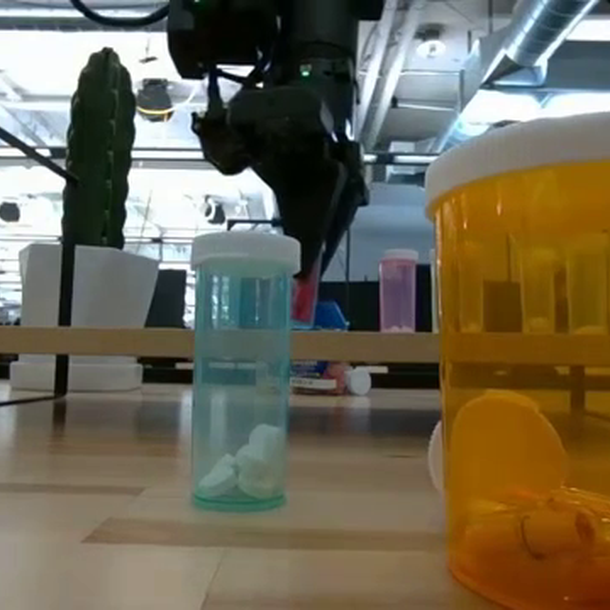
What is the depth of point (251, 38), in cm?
38.7
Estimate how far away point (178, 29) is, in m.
0.377
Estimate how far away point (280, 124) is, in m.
0.299
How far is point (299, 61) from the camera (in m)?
0.369
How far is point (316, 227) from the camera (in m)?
0.359
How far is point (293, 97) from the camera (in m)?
0.298
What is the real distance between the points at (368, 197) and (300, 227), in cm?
11.3
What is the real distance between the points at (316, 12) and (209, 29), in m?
0.073
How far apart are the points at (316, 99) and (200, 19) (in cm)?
13.7
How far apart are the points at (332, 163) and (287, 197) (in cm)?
4.1
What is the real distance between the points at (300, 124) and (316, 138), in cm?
4.6
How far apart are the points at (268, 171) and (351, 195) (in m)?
0.079
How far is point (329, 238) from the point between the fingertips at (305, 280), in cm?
3.9
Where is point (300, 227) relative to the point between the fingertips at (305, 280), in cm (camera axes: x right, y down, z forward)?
-0.4, -3.3, -2.4
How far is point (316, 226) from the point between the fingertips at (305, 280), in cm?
4.4
